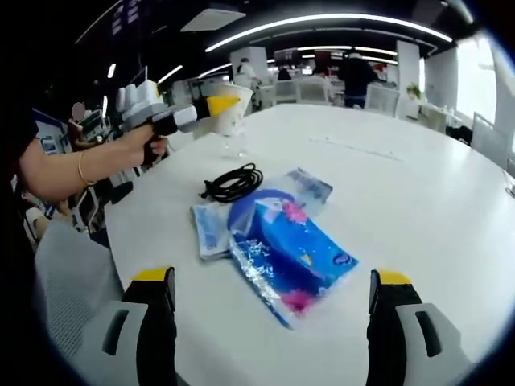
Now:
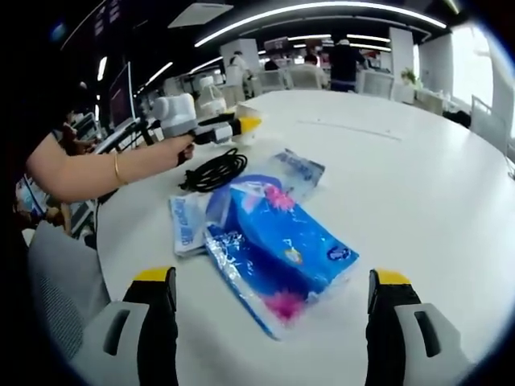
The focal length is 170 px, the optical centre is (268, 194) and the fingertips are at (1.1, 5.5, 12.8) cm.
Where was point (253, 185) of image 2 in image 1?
[273, 201]
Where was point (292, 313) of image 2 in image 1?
[304, 307]
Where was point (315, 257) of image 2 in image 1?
[323, 262]
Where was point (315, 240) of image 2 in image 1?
[323, 248]
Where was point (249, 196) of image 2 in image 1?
[270, 210]
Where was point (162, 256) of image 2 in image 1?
[186, 259]
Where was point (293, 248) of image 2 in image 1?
[306, 254]
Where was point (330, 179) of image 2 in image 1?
[337, 197]
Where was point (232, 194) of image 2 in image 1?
[256, 207]
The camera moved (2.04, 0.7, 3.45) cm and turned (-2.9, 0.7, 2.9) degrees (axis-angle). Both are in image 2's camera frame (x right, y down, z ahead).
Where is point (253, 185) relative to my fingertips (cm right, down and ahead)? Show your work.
Same point in image 1: (273, 201)
Lens distortion: small
Without the rotation = (273, 201) rotated by (2.9, -0.7, -2.9) degrees = (271, 192)
Disparity in x = 271 - 253 = 18 px
Pixels from centre = 271 - 268 = 3 px
Depth = (focal length * move right - pixels from centre * move ahead) / disparity = (170 * 2.04 - 3 * 3.45) / 18 = (346.8 - 10.35) / 18 = 336.45 / 18 = 18.7 cm
Right of the camera = (x - centre x) * depth / focal length = (253 - 268) * 18.7 / 170 = -1.6 cm
Down from the camera = (y - centre y) * depth / focal length = (185 - 194) * 18.7 / 170 = -1.0 cm
Offset = (right, down, depth) - fingertips = (-1.6, -1.0, 18.7) - (1.1, 5.5, 12.8) = (-2.7, -6.5, 5.9) cm
Between the fingers? no
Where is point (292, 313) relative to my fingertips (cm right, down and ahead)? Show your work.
Same point in image 1: (304, 307)
Lens distortion: large, but it has little effect on this depth
Without the rotation = (304, 307) rotated by (2.9, -0.7, -2.9) degrees = (306, 293)
Disparity in y = 293 - 313 = -20 px
Pixels from centre = 293 - 194 = 99 px
Depth = (focal length * move down - pixels from centre * move ahead) / disparity = (170 * 0.7 - 99 * 3.45) / (-20) = (119 - 341.55) / (-20) = -222.55 / (-20) = 11.1 cm
Right of the camera ≈ 2.0 cm
Down from the camera ≈ 9.5 cm
Offset = (right, down, depth) - fingertips = (2.0, 9.5, 11.1) - (1.1, 5.5, 12.8) = (0.9, 4.0, -1.7) cm
Between the fingers? no
